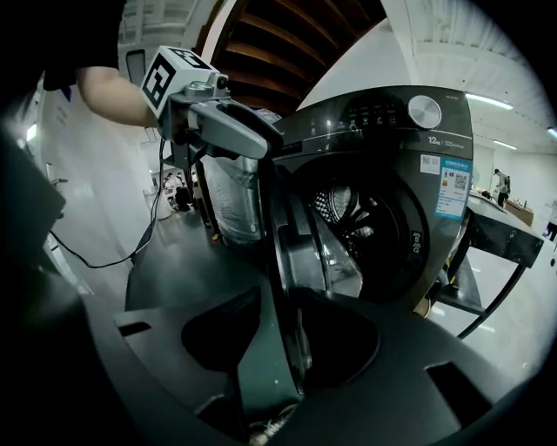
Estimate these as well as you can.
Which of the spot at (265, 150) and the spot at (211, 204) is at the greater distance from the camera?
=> The spot at (211, 204).
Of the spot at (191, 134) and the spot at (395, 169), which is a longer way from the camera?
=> The spot at (395, 169).
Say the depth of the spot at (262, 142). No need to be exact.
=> 124 mm.
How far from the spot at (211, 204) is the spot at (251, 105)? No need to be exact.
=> 1262 mm.
